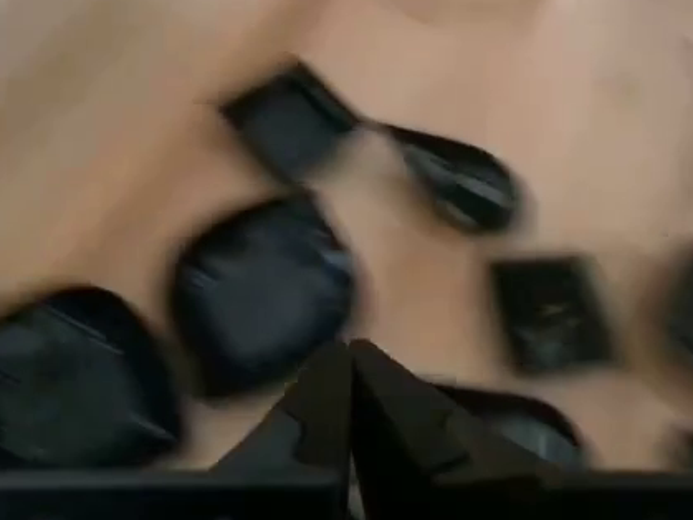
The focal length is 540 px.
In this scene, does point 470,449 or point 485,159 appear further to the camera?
point 485,159

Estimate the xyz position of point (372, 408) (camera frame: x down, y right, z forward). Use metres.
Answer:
(0.022, 0.004, 0.079)

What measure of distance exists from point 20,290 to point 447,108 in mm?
258

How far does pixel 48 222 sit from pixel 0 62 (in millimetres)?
108

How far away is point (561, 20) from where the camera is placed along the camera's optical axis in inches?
15.37

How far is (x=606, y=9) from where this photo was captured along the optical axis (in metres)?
0.405

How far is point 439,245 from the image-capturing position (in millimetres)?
293

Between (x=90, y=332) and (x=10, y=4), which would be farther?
(x=10, y=4)

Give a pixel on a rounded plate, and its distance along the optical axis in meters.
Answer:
[262, 287], 0.235 meters

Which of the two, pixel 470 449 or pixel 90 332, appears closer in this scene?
pixel 470 449

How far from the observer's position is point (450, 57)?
354 millimetres

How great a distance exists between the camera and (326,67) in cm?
33.0

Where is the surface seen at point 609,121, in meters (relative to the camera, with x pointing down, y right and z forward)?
(-0.088, 0.167, 0.358)

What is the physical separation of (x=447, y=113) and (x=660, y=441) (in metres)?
0.210

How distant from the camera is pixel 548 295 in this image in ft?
0.937

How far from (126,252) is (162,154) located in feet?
0.196

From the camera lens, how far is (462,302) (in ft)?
0.926

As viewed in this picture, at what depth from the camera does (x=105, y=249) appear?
9.96 inches
